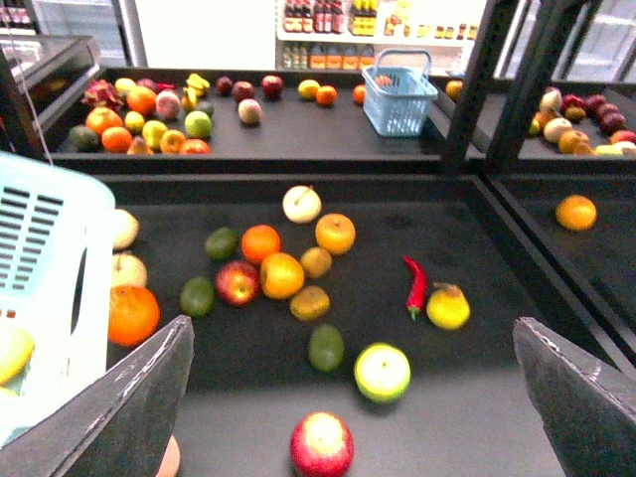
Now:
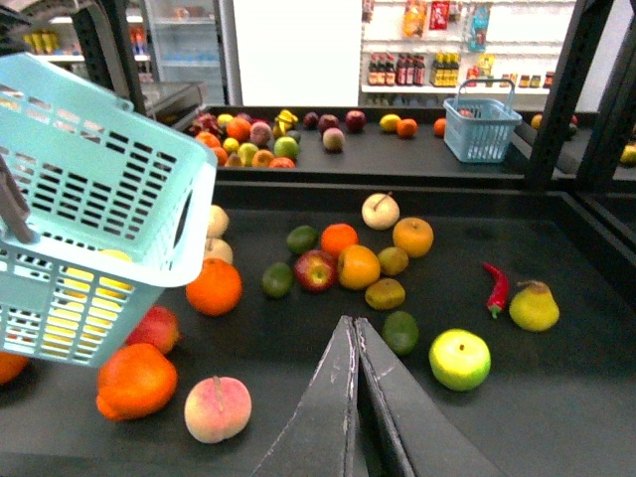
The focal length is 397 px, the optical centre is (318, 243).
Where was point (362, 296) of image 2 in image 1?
[287, 307]
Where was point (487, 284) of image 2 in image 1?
[406, 281]
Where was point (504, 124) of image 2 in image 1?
[421, 99]
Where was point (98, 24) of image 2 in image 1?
out of view
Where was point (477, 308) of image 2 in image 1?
[397, 307]
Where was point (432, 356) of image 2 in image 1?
[357, 374]
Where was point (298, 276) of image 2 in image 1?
[220, 292]
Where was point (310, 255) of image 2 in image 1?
[231, 270]
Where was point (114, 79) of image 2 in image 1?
out of view
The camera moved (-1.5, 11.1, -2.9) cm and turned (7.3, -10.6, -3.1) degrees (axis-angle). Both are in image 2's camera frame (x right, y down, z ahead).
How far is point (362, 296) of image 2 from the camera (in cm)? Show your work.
Match in image 1: (287, 307)
Lens distortion: small
With the camera's turn undone = (287, 307) rotated by (-7.3, 10.6, 3.1) degrees = (356, 361)
Shift in y = 361 - 296 = 65 px
Pixels from centre = 361 - 243 = 118 px
Depth = (focal length * move down - pixels from centre * move ahead) / shift = (397 * 11.1 - 118 * (-2.9)) / 65 = (4406.7 - (-342.2)) / 65 = 4748.9 / 65 = 73.1 cm
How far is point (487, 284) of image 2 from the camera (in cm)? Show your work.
Match in image 1: (406, 281)
Lens distortion: small
With the camera's turn undone = (406, 281) rotated by (-7.3, 10.6, 3.1) degrees = (486, 344)
Shift in y = 344 - 284 = 60 px
Pixels from centre = 344 - 243 = 101 px
Depth = (focal length * move down - pixels from centre * move ahead) / shift = (397 * 11.1 - 101 * (-2.9)) / 60 = (4406.7 - (-292.9)) / 60 = 4699.6 / 60 = 78.3 cm
